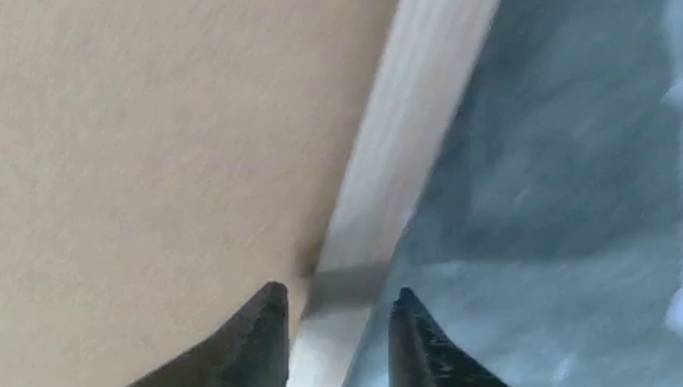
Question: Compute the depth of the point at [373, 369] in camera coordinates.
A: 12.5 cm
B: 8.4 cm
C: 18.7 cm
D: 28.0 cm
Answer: C

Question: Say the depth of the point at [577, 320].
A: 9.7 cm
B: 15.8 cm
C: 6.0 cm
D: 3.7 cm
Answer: B

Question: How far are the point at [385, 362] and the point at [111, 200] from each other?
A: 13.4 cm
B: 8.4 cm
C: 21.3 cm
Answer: B

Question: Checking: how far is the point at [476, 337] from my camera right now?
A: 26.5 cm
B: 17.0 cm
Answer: B

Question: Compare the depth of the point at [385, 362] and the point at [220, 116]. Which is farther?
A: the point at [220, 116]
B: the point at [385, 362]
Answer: B

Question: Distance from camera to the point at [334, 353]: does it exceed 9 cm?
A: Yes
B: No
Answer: A

